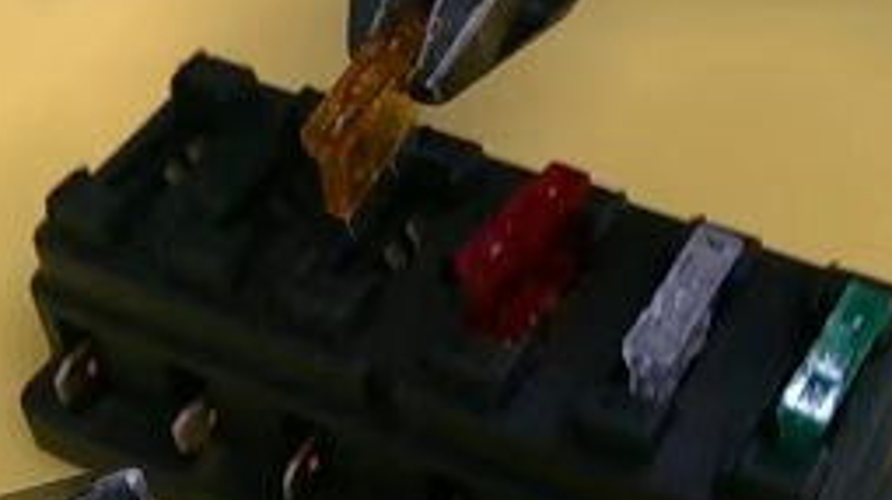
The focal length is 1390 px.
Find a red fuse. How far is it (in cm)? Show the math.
Position in the image: (519, 260)
Opposite edges: (494, 215), (565, 287)
Size in the image = sqrt((565 - 494)^2 + (287 - 215)^2) = 101 px
Physical size ≈ 1.1 cm
Depth = focal length * physical size / size in the image = 1390 * 1.1 / 101 = 15.1 cm
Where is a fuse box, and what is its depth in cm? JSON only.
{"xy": [589, 428], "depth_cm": 13.2}
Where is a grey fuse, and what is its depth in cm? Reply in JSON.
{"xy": [666, 337], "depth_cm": 13.5}
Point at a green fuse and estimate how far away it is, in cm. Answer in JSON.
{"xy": [858, 319], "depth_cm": 13.4}
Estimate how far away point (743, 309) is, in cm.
14.2
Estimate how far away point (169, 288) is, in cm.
14.6
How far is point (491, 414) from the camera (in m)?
0.136
